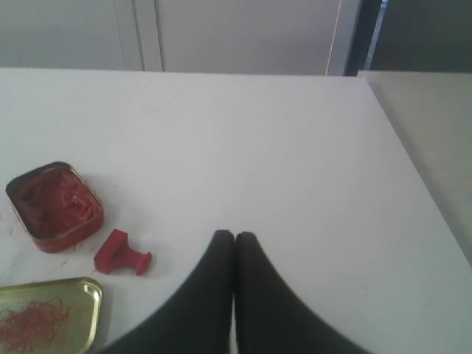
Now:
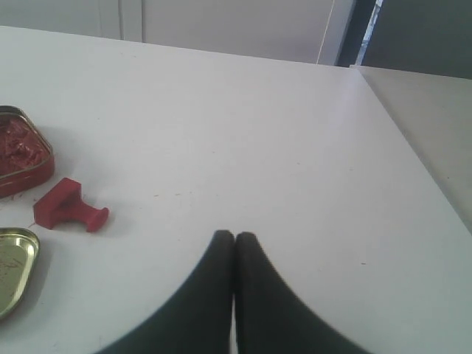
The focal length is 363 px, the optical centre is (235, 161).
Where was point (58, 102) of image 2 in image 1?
[97, 148]
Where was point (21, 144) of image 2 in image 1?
[74, 198]
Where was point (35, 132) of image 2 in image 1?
[83, 183]
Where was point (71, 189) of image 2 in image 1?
[121, 240]
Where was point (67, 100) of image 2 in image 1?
[104, 146]
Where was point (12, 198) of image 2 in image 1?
[74, 248]
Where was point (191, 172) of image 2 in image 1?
[215, 210]
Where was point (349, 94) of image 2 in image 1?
[356, 108]
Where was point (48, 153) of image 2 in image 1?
[98, 205]
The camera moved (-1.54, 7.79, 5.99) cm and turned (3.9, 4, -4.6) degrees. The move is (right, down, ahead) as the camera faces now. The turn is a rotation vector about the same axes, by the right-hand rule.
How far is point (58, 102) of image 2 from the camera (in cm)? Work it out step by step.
Same point in image 1: (97, 148)
Lens distortion: small
Corrected for the turn = (97, 148) rotated by (-3.9, -4, 4.6) degrees = (68, 160)
Parallax in y = 160 - 102 = 58 px
Pixels from centre = 160 - 161 = -1 px
Depth = (focal length * move down - pixels from centre * move ahead) / parallax = (363 * 7.79 - (-1) * 5.99) / 58 = (2827.77 - (-5.99)) / 58 = 2833.76 / 58 = 48.9 cm
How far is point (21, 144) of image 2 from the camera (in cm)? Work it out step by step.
Same point in image 1: (74, 198)
Lens distortion: small
Corrected for the turn = (74, 198) rotated by (-3.9, -4, 4.6) degrees = (38, 210)
Parallax in y = 210 - 144 = 66 px
Pixels from centre = 210 - 161 = 49 px
Depth = (focal length * move down - pixels from centre * move ahead) / parallax = (363 * 7.79 - 49 * 5.99) / 66 = (2827.77 - 293.51) / 66 = 2534.26 / 66 = 38.4 cm
